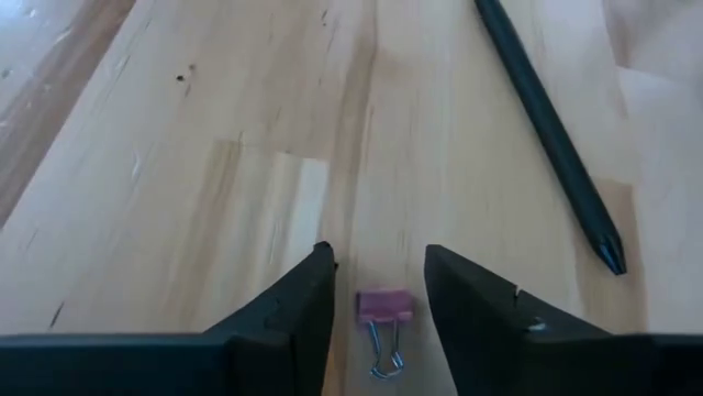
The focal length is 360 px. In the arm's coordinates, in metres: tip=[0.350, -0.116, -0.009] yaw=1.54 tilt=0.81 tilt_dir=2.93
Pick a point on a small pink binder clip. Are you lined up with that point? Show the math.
Small pink binder clip: pixel (385, 306)
Going straight down, the gripper lands at: (381, 269)
Gap right in the image ≈ 0.000 m
Gap up in the image ≈ -0.012 m
Image right, in the arm's axes = (cos(yaw), sin(yaw)) = (cos(1.54), sin(1.54)) = (0.031, 1.000)
Image up, in the arm's axes = (-sin(yaw), cos(yaw)) = (-1.000, 0.031)
Move = gap right × image right + gap up × image up = 0.000 × (0.031, 1.000) + (-0.012) × (-1.000, 0.031) = (0.012, 0.000) m
Goal = tip + move = (0.350, -0.116) + (0.012, 0.000) = (0.362, -0.116) m
Length of the move = √(0.012² + 0.000²) = 0.012 m
Lined up (within 0.02 m)? 0.012 < 0.02, so yes
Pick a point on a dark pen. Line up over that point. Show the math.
Dark pen: pixel (599, 229)
Going straight down, the gripper lands at: (381, 269)
Gap right in the image ≈ 0.081 m
Gap up in the image ≈ 0.016 m
Image right, in the arm's axes = (cos(yaw), sin(yaw)) = (cos(1.54), sin(1.54)) = (0.031, 1.000)
Image up, in the arm's axes = (-sin(yaw), cos(yaw)) = (-1.000, 0.031)
Move = gap right × image right + gap up × image up = 0.081 × (0.031, 1.000) + 0.016 × (-1.000, 0.031) = (-0.013, 0.081) m
Goal = tip + move = (0.350, -0.116) + (-0.013, 0.081) = (0.337, -0.035) m
Length of the move = √((-0.013)² + 0.081²) = 0.082 m
Lined up already (within 0.02 m)? 0.082 ≥ 0.02, so no
